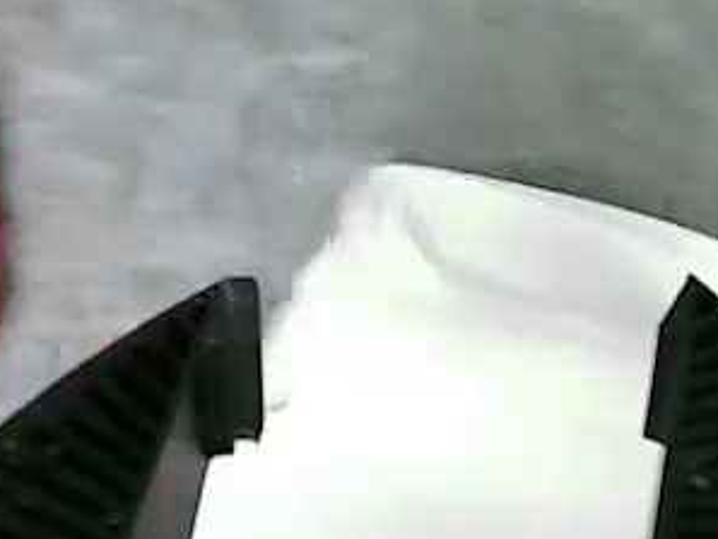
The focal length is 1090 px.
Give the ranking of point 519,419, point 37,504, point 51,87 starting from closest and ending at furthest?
point 37,504, point 51,87, point 519,419

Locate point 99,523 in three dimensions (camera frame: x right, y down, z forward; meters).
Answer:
(-0.021, 0.021, 0.092)

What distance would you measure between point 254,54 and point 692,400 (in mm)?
67

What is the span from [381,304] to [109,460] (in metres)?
0.066

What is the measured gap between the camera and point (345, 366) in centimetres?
16.5

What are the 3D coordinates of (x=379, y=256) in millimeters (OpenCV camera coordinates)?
(3, -2, 155)

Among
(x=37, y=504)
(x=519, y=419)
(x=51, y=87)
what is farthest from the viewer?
(x=519, y=419)

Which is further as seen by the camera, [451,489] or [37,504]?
[451,489]

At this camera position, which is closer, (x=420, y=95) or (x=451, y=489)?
(x=420, y=95)

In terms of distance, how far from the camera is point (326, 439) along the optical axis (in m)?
0.171

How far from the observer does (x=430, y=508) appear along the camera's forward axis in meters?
0.178

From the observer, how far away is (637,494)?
177mm

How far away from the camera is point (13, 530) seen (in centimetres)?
9.1

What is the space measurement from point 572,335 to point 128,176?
68mm

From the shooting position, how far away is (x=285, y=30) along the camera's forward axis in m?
0.137

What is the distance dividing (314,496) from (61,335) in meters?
0.047

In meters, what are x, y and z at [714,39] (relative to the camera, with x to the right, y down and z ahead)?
(0.046, -0.030, 0.142)

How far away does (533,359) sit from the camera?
16.5 cm

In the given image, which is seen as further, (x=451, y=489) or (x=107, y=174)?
(x=451, y=489)

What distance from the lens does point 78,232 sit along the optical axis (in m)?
0.150

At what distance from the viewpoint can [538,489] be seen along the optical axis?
17.6 cm

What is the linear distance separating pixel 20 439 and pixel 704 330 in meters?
0.071

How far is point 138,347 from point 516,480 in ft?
0.260
